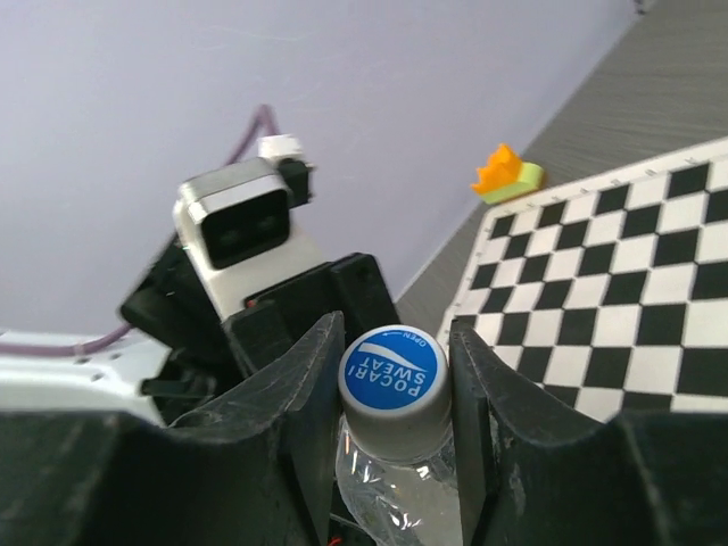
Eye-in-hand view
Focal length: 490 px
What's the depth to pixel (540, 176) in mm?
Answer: The camera is 582 millimetres from pixel (540, 176).
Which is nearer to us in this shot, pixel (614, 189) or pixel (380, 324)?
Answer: Pixel (380, 324) is nearer.
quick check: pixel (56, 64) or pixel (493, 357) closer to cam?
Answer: It looks like pixel (493, 357) is nearer.
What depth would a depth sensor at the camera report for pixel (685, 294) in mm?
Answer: About 354 millimetres.
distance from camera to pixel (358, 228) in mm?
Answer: About 738 millimetres from the camera.
